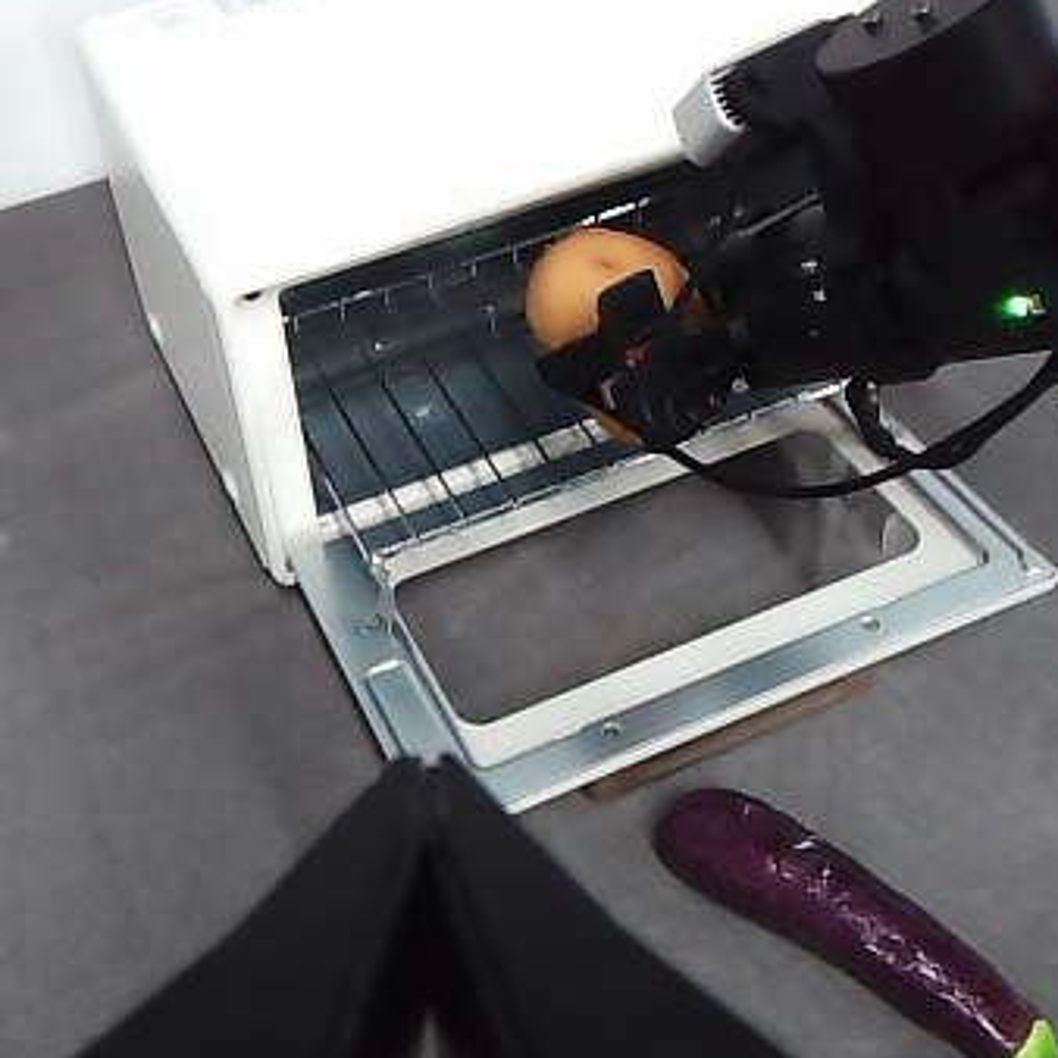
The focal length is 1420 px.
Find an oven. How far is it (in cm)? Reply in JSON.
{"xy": [342, 73], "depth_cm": 58.6}
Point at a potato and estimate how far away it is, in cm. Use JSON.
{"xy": [577, 280], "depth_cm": 53.8}
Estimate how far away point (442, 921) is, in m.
0.107
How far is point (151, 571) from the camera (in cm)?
68.8
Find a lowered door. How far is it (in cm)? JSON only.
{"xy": [715, 668], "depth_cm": 58.0}
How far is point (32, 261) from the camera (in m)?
0.846
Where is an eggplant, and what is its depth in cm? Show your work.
Pixel: (856, 918)
Opposite edges: (840, 973), (890, 890)
Size in pixels = sqrt((890 - 840)**2 + (973 - 890)**2) = 97 px
True size ~ 3.6 cm
Depth = focal length * true size / size in pixels = 1420 * 3.6 / 97 = 52.7 cm
